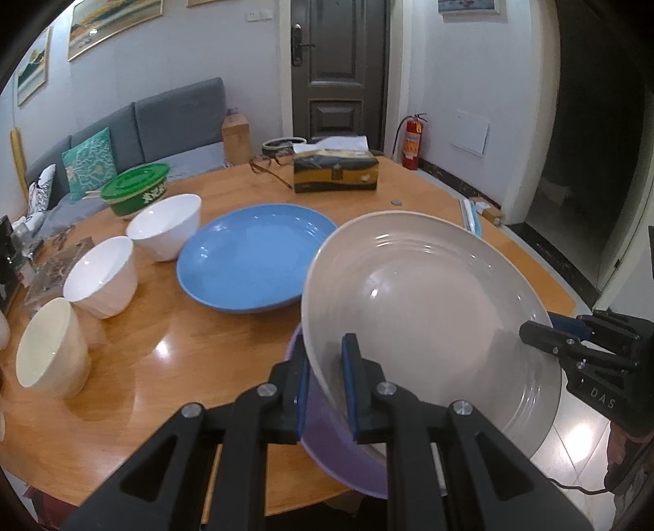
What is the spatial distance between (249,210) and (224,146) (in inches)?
31.29

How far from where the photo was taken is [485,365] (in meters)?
0.147

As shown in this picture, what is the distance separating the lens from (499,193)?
129.2cm

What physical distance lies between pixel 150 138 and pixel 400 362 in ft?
5.849

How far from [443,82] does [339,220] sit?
1859 millimetres

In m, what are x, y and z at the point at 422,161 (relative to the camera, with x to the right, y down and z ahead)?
(0.836, -1.003, 1.896)

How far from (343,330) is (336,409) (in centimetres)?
5.7

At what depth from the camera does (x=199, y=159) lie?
3.550ft

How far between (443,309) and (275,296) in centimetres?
16.3

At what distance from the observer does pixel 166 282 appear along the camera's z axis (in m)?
0.274

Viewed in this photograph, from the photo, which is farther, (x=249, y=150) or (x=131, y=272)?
(x=249, y=150)

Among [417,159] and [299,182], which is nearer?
[299,182]

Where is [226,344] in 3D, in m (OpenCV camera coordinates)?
(-0.093, 0.063, 0.214)

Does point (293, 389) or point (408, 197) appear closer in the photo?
point (293, 389)

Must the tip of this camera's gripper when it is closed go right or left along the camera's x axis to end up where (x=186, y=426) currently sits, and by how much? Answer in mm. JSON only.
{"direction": "left", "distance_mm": 41}

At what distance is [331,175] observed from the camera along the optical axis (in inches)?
16.58

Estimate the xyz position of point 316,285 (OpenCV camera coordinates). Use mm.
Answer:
(-5, 5, 137)

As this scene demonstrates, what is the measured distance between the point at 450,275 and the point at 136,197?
1.756 feet

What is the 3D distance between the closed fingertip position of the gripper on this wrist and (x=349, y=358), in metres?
0.034

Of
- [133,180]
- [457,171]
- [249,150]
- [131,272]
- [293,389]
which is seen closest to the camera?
[293,389]

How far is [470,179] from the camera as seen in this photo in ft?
4.882

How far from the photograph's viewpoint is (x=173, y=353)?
202 mm

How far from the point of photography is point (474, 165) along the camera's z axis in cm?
140.0

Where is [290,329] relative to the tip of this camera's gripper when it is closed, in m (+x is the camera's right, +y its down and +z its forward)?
(-0.033, 0.014, 0.099)

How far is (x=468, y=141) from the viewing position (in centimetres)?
136.8

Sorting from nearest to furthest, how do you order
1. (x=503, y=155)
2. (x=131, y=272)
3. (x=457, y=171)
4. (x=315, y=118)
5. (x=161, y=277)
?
(x=131, y=272), (x=161, y=277), (x=503, y=155), (x=457, y=171), (x=315, y=118)

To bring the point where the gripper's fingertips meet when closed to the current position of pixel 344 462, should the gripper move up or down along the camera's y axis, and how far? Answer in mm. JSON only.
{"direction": "down", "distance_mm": 82}
